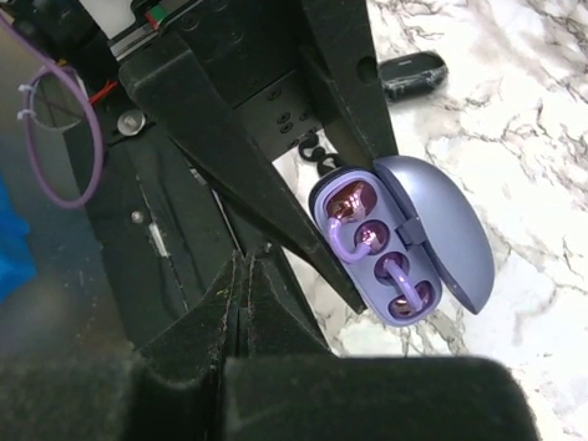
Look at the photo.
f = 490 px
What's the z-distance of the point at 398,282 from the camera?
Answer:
6.7 inches
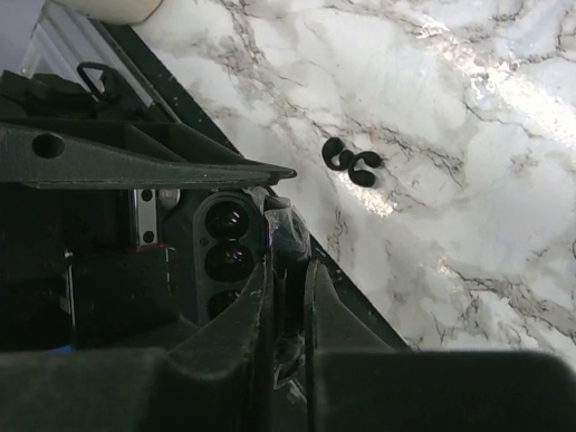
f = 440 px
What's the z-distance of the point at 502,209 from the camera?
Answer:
10.6 inches
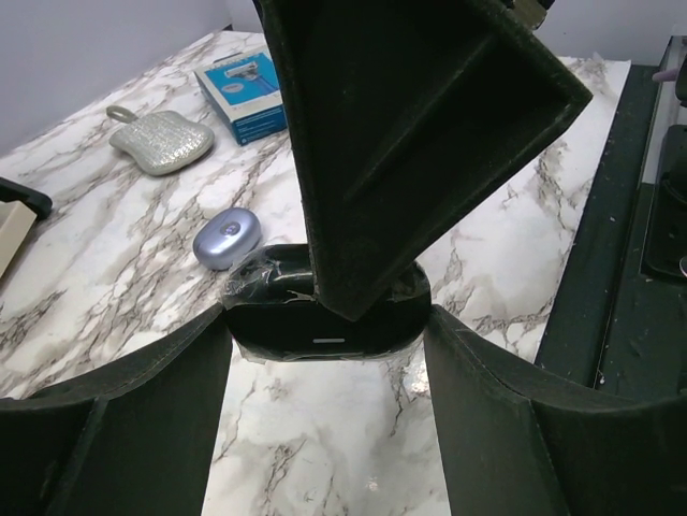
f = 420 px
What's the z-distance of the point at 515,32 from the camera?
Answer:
2.9 inches
